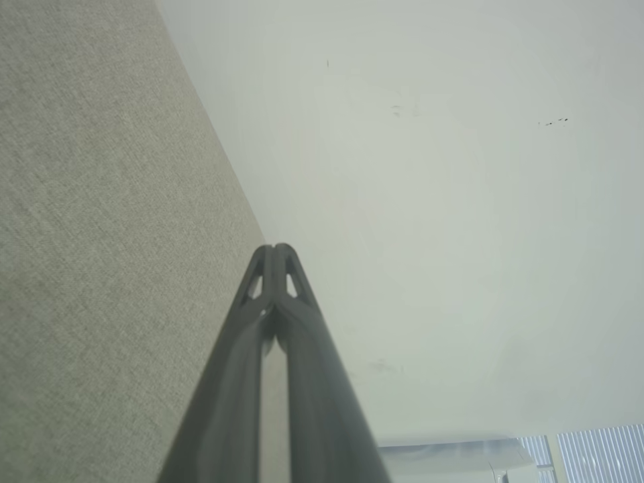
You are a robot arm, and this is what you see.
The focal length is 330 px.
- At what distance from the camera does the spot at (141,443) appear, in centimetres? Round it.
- about 18 centimetres
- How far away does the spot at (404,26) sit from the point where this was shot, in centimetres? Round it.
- about 50 centimetres
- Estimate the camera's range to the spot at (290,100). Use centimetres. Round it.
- about 56 centimetres
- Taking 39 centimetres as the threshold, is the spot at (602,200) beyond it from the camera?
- yes
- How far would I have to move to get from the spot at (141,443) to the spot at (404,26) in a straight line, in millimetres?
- about 593 millimetres
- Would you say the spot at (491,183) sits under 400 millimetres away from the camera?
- no
